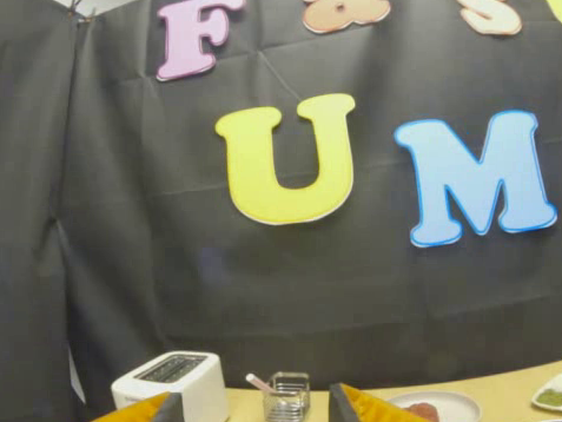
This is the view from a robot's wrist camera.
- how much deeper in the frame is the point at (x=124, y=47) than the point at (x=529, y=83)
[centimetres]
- About 29.8cm further away.
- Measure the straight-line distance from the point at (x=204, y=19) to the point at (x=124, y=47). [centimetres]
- roughly 29.8cm
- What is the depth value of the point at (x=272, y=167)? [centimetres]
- Looks like 90.3cm.
